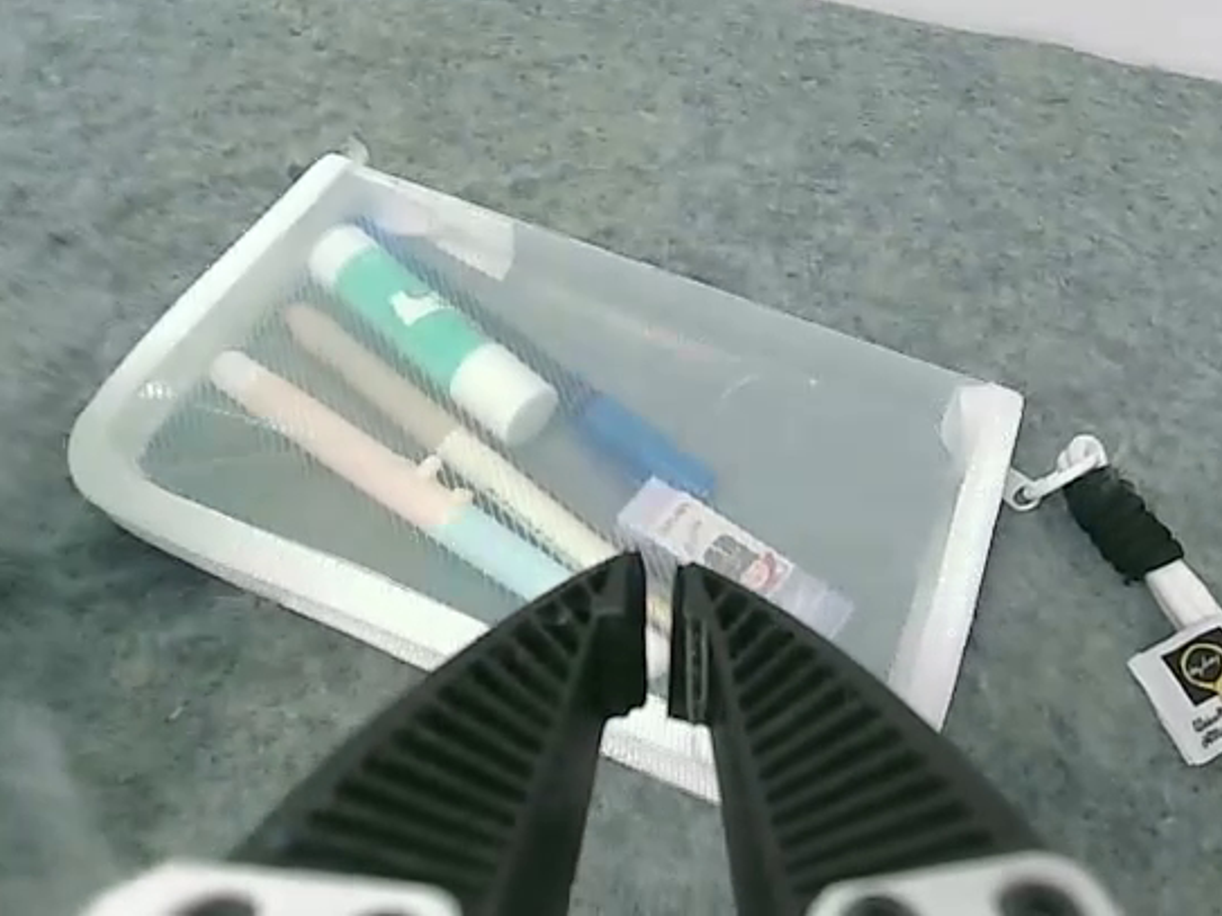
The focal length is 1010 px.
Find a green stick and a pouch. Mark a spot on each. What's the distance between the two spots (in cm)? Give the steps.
Green stick: pixel (430, 329), depth: about 29.0 cm
Pouch: pixel (770, 417), depth: about 29.0 cm
Difference in the image plane: about 10.0 cm
Depth difference = 29.0 - 29.0 = 0.0 cm
Straight-line distance = sqrt(difference in the image plane^2 + depth difference^2) = sqrt(10.0^2 + 0.0^2) = 10.0 cm
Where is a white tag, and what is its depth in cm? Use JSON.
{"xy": [1209, 674], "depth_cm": 25.4}
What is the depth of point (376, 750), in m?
0.091
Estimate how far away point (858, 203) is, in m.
0.347
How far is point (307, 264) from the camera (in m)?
0.298
